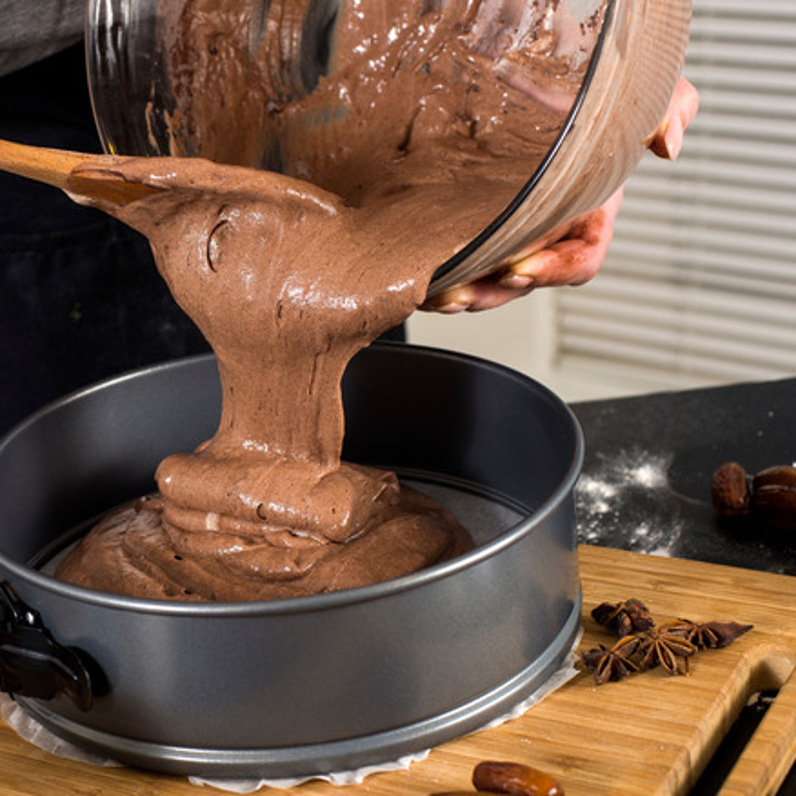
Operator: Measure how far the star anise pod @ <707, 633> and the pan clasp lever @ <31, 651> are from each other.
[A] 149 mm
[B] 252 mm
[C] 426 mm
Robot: B
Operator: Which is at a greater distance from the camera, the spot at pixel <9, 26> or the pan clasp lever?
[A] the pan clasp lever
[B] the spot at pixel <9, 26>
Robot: B
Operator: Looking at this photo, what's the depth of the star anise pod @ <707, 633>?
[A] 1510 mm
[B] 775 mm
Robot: B
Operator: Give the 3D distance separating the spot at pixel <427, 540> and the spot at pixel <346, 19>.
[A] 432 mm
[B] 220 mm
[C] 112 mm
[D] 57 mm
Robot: B
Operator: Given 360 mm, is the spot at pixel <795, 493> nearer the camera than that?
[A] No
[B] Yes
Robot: A
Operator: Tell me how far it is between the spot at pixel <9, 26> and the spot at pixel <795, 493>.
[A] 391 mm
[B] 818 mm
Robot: A
